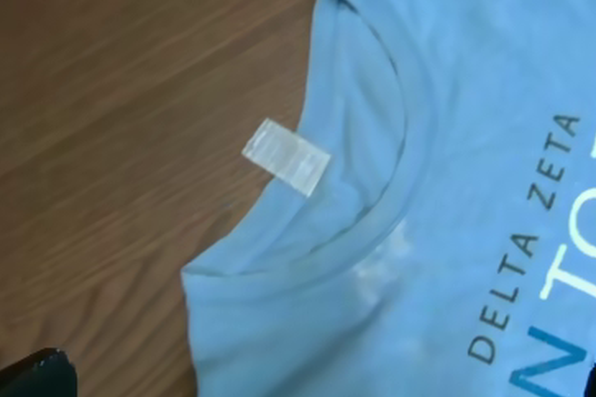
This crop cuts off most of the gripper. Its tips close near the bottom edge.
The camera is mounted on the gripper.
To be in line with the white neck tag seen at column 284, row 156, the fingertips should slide 3 centimetres to the left.
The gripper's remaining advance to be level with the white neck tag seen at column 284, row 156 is 22 centimetres.
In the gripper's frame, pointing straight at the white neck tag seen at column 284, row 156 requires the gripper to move down.
